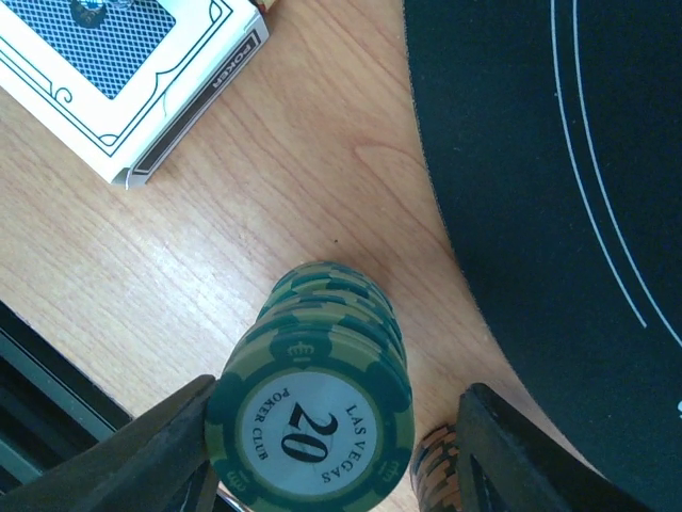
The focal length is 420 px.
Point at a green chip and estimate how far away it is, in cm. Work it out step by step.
Pixel: (311, 418)
Edges: (206, 418), (412, 418)
Span in pixels = 412 - 206 = 206 px
True span ≈ 3.9 cm
Distance = focal length * true span / span in pixels = 420 * 3.9 / 206 = 8.0 cm
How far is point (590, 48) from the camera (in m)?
0.129
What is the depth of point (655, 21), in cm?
12.8
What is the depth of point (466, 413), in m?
0.088
